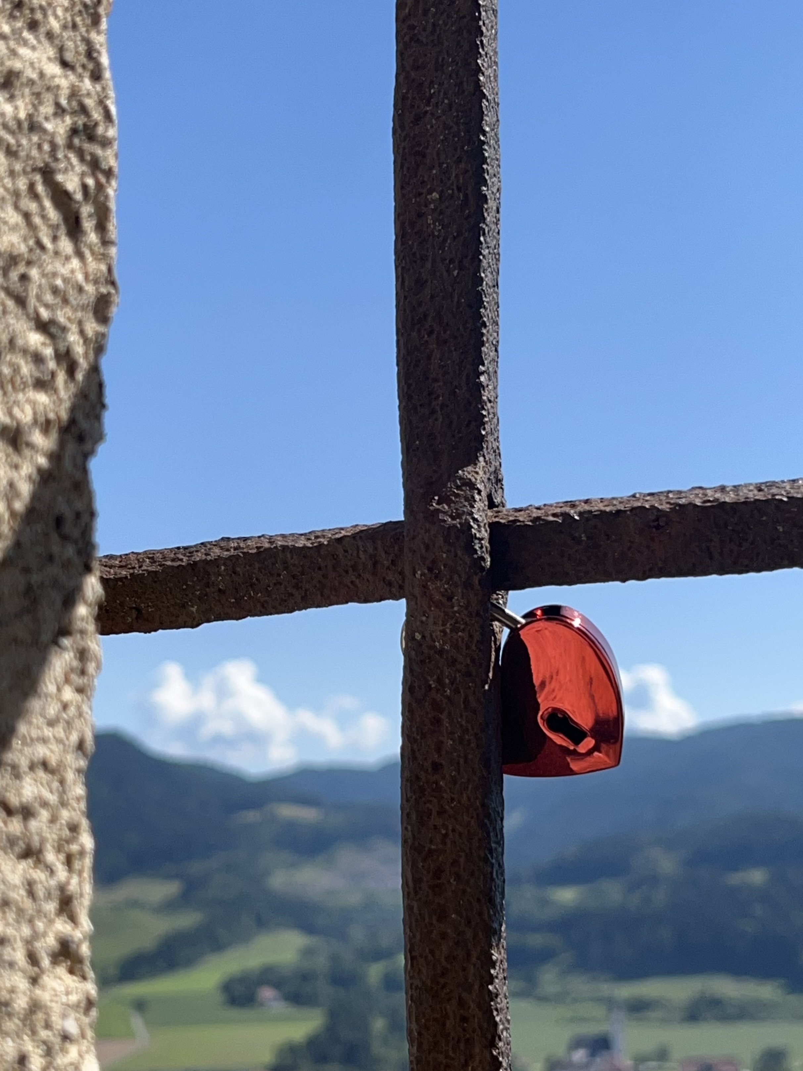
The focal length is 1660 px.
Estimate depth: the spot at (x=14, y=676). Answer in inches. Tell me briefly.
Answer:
It's about 10.5 inches away.
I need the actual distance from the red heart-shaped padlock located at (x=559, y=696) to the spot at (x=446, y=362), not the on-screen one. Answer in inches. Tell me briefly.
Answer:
Estimated: 3.4 inches.
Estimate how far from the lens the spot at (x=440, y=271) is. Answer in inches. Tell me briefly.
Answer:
The camera is 16.5 inches from the spot at (x=440, y=271).
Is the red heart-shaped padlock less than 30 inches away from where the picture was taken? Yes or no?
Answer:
yes
